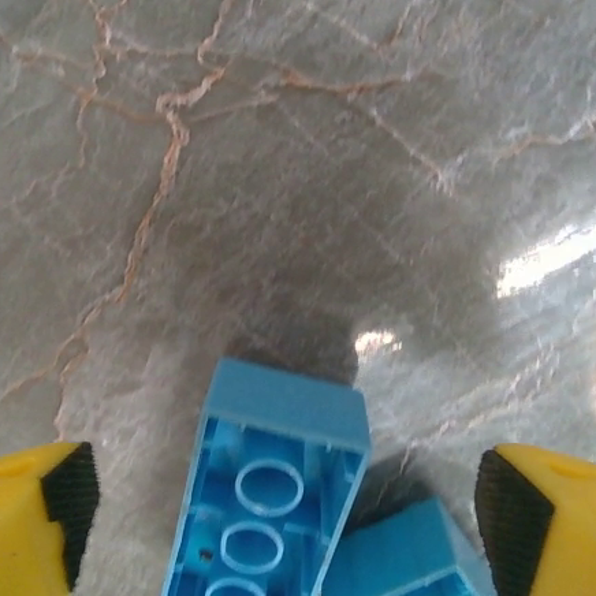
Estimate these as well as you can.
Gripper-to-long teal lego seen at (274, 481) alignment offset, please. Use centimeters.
0.3 cm to the left / 1.0 cm down
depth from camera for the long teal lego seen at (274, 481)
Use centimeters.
10.4 cm
